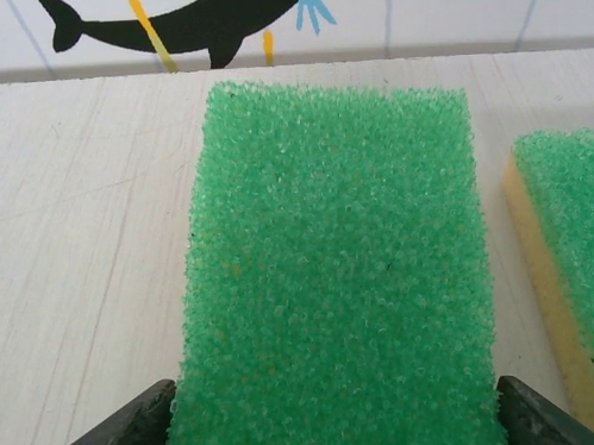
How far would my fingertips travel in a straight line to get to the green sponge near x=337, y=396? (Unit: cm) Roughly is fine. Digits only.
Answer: 1
